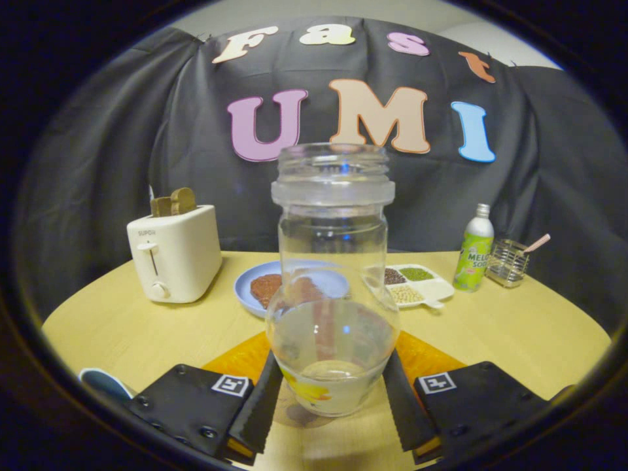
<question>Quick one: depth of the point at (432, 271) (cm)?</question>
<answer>40.5 centimeters</answer>
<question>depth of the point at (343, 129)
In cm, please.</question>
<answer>62.7 centimeters</answer>
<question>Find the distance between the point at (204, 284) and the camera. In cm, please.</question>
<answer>33.9 centimeters</answer>
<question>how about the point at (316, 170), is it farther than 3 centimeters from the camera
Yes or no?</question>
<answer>yes</answer>
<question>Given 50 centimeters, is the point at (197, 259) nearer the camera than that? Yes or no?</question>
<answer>yes</answer>
